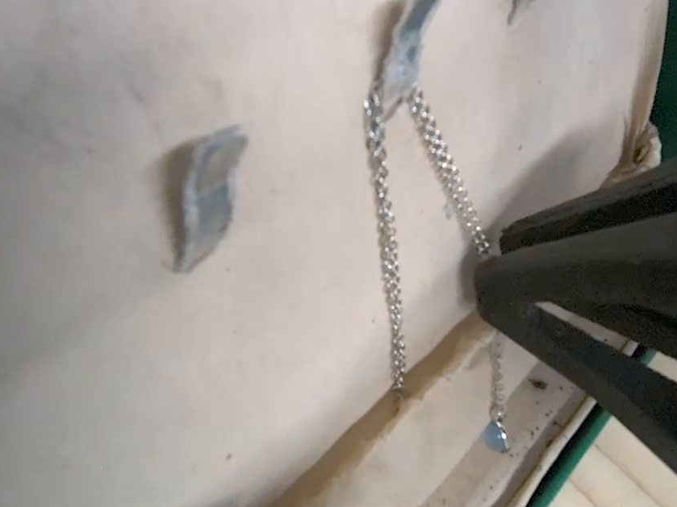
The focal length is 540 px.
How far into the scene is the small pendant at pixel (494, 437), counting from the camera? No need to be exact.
16 cm
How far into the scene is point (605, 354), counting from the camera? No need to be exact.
12 cm
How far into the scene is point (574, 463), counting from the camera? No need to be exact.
16 cm
